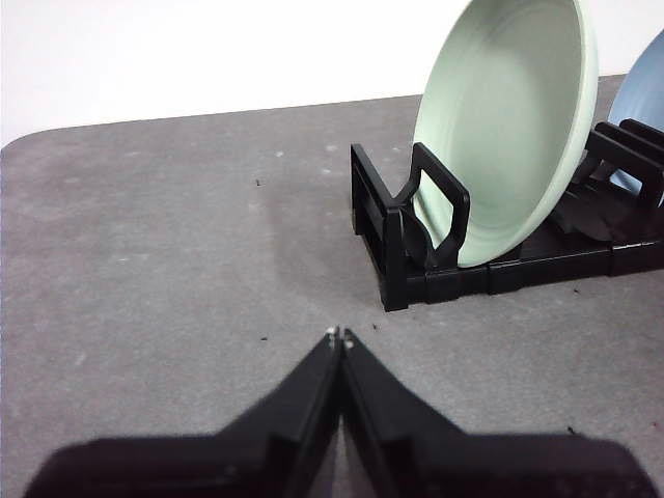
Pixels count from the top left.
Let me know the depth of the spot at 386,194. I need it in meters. Estimated at 0.311 meters.
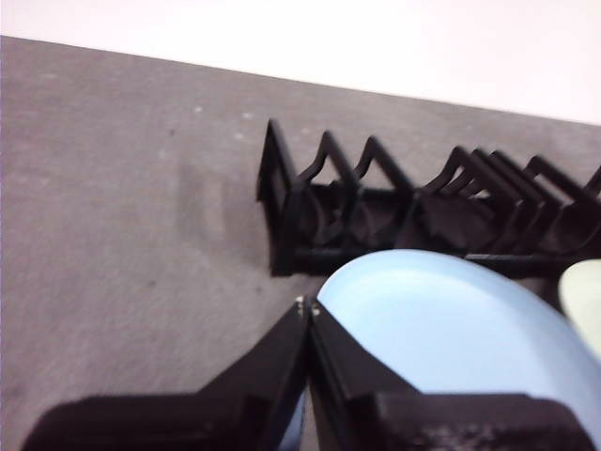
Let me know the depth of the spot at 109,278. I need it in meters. Estimated at 0.289 meters.
